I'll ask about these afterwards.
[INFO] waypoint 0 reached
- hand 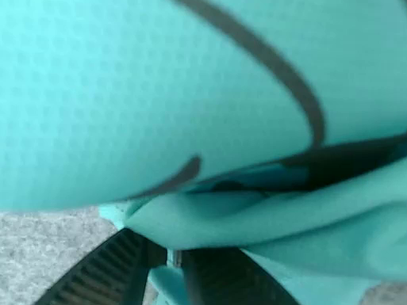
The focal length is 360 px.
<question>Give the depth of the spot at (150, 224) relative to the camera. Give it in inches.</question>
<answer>4.5 inches</answer>
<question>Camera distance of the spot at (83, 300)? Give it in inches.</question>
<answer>3.3 inches</answer>
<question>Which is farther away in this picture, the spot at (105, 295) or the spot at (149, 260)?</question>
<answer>The spot at (149, 260)</answer>
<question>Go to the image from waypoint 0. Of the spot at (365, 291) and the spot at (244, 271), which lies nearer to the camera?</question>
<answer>The spot at (244, 271)</answer>
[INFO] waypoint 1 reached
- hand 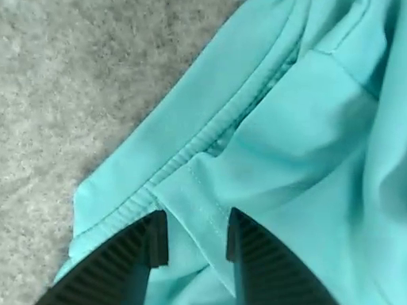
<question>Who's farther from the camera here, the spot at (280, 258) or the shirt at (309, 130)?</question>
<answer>The shirt at (309, 130)</answer>
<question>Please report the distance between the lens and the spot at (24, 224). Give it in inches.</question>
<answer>6.2 inches</answer>
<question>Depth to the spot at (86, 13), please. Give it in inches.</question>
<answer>5.1 inches</answer>
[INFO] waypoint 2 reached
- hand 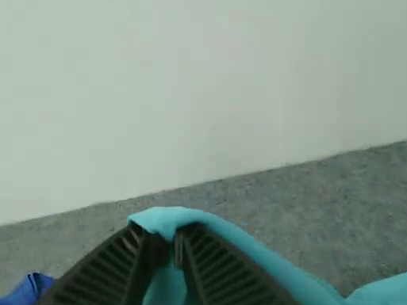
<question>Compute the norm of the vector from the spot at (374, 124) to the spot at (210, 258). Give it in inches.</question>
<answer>22.7 inches</answer>
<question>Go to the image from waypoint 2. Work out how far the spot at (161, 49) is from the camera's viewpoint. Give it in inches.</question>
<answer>18.3 inches</answer>
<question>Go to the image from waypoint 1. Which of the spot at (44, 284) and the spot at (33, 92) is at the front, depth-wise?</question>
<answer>The spot at (33, 92)</answer>
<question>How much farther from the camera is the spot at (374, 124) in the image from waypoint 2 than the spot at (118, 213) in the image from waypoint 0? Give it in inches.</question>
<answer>18.8 inches</answer>
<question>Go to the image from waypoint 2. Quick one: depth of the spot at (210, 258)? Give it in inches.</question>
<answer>4.1 inches</answer>
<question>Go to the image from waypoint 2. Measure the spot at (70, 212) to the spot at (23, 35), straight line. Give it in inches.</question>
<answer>11.1 inches</answer>
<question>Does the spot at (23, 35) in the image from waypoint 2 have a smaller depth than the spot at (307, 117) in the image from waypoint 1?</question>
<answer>Nope</answer>
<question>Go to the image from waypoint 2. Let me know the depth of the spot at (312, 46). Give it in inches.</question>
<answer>20.1 inches</answer>
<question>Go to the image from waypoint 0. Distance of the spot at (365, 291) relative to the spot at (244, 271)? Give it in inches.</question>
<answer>2.9 inches</answer>
